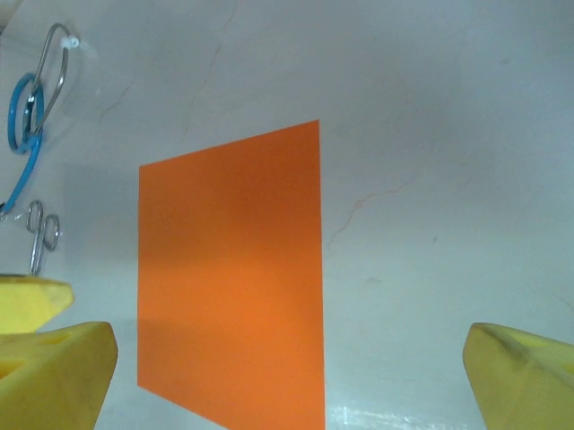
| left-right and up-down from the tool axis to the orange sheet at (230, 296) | left 40 mm / down 86 mm |
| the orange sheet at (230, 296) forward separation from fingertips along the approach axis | 121 mm |
